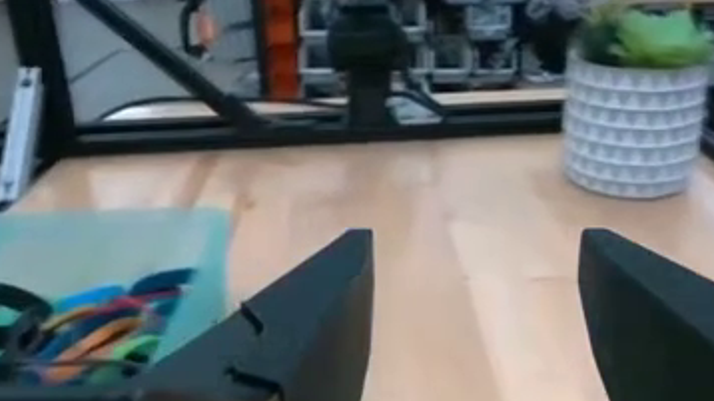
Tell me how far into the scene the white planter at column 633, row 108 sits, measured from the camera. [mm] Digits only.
575

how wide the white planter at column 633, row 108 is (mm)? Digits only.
125

